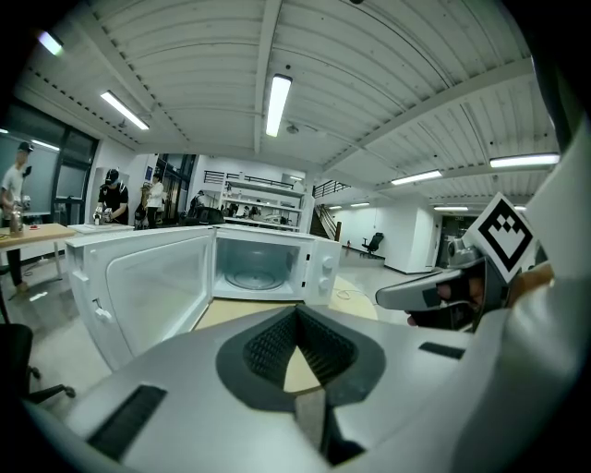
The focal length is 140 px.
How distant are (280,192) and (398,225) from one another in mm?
4227

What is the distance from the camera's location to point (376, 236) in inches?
194.43

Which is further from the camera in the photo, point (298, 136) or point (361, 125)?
point (298, 136)

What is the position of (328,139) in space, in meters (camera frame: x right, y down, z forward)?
(0.678, -1.977, 2.429)

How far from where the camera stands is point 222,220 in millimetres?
1377

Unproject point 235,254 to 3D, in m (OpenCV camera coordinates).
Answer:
(-0.299, 0.086, 0.670)

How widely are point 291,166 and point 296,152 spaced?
418 millimetres

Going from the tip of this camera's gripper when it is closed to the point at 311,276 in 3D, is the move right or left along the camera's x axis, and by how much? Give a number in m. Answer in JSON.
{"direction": "right", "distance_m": 0.052}

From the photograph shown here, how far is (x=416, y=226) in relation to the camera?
149.41 inches

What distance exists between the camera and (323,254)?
472 mm

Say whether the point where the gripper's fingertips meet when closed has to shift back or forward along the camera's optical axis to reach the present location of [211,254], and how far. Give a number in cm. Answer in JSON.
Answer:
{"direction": "forward", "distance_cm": 29.1}

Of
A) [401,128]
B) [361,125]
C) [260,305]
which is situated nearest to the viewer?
[260,305]

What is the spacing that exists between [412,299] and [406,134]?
2944mm

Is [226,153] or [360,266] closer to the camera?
[226,153]

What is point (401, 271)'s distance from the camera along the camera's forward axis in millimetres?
4089

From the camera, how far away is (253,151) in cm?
320.8

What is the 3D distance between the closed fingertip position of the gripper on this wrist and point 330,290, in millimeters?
428

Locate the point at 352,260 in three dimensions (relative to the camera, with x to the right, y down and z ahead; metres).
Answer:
(1.880, 0.770, 4.326)

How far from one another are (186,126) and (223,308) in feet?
12.135

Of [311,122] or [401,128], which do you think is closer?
[401,128]

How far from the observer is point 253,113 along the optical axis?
180.9 centimetres

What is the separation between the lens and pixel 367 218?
5372 mm

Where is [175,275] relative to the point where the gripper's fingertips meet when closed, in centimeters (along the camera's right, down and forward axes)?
(-24.3, 2.3, 11.4)

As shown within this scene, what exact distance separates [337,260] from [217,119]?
319.3cm

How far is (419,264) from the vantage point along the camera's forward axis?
13.211 ft

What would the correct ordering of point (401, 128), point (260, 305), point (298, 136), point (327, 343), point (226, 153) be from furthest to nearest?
point (226, 153), point (298, 136), point (401, 128), point (260, 305), point (327, 343)

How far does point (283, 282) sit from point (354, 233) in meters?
5.707
